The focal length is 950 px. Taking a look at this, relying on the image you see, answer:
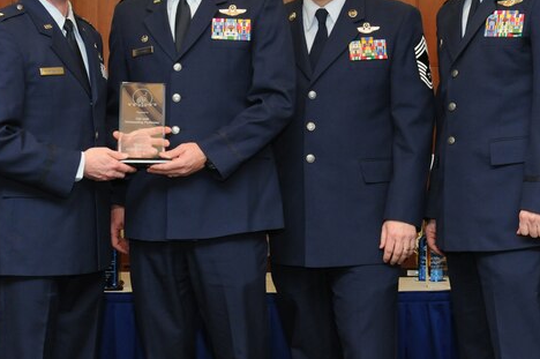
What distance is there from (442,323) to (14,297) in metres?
1.60

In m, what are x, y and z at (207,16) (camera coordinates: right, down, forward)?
(-0.18, -0.46, 2.70)

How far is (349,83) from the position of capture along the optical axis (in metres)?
2.86

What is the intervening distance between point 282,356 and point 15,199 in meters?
1.27

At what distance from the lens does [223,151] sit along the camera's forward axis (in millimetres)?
2582

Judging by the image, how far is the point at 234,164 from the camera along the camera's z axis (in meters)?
2.59

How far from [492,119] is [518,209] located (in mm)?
263

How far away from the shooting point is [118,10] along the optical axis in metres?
2.87

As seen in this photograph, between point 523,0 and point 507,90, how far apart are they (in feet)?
0.85

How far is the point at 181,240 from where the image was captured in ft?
8.83

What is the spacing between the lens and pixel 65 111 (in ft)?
8.80

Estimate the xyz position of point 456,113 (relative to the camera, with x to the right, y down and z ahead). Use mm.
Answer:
(538, -190, 2756)

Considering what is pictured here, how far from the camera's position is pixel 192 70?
2.68m

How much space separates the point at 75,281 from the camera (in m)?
2.79

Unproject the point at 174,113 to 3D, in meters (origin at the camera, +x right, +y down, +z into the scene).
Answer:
(-0.27, -0.19, 2.68)

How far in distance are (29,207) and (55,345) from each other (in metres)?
0.44

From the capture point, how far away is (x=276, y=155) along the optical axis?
2.94 meters

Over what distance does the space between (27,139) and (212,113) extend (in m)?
0.51
